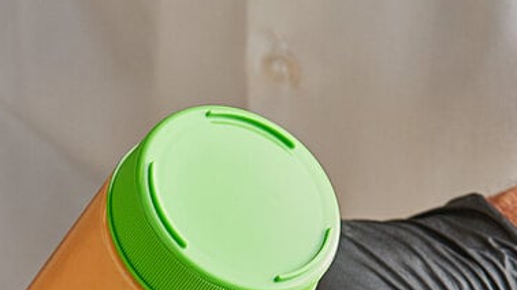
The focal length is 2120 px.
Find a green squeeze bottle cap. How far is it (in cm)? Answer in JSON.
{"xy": [224, 218], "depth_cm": 64.9}
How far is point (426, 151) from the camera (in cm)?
90.8
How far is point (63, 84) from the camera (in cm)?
103.0
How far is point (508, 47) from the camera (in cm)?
87.3
